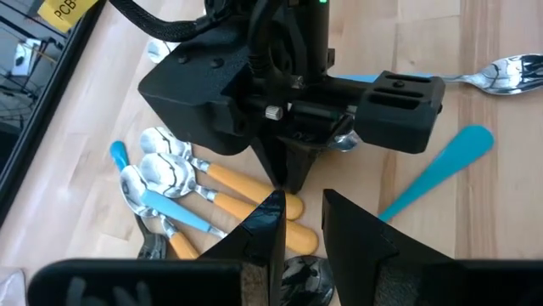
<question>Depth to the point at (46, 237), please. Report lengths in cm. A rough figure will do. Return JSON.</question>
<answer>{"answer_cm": 34}</answer>
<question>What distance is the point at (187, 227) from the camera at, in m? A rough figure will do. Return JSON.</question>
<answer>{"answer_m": 0.26}</answer>
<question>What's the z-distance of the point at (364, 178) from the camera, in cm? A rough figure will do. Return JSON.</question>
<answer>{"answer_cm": 21}</answer>
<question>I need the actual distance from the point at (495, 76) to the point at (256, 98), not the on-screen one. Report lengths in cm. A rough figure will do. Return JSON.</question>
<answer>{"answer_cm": 17}</answer>
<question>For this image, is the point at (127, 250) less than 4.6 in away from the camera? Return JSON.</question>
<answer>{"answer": false}</answer>
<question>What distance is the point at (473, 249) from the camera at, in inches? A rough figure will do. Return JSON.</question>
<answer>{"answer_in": 7}</answer>
